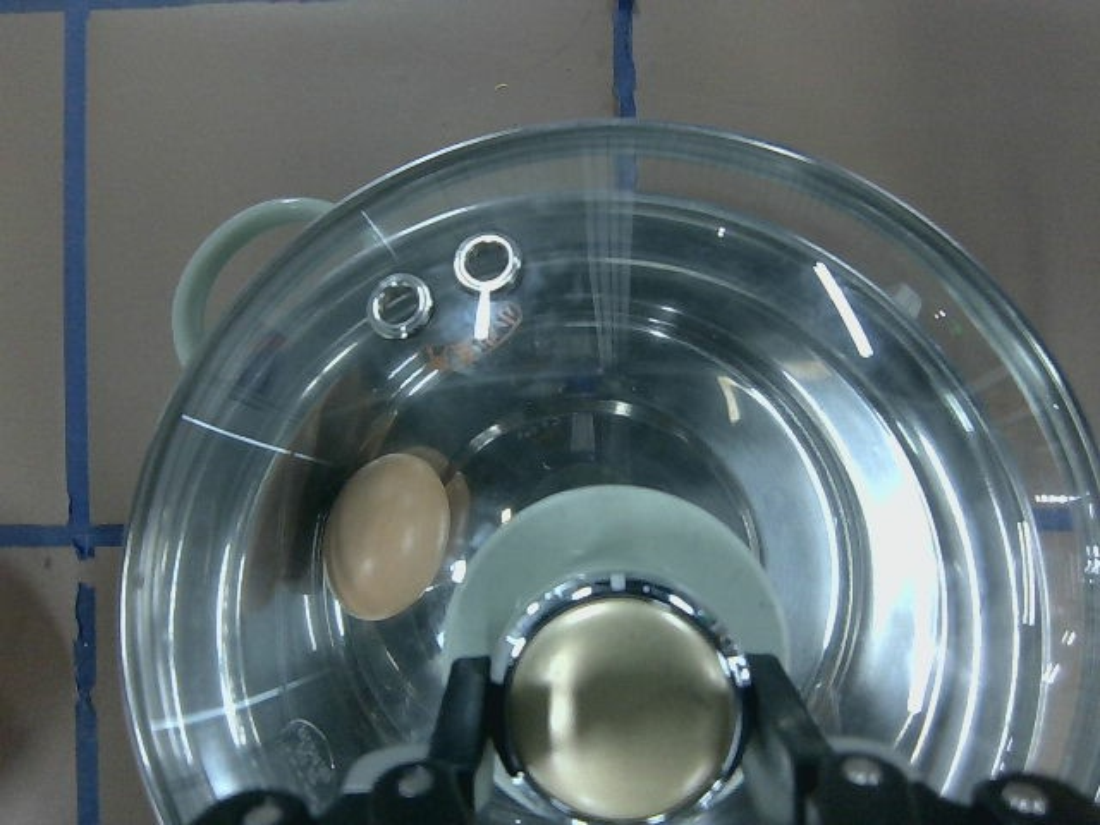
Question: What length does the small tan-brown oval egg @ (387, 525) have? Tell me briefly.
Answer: around 56 millimetres

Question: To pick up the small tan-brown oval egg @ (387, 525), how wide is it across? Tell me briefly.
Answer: Best guess: 39 millimetres.

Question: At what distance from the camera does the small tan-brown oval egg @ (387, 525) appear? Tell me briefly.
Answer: Depth: 267 millimetres.

